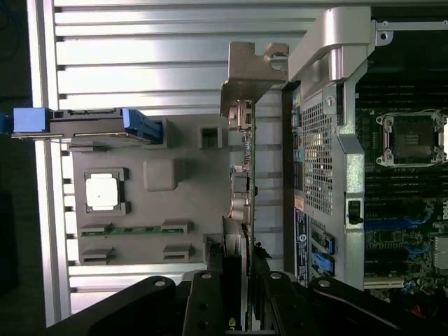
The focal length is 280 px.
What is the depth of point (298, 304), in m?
0.084
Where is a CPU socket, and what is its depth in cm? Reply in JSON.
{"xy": [413, 141], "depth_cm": 37.5}
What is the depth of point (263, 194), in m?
0.397
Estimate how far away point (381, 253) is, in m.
0.384
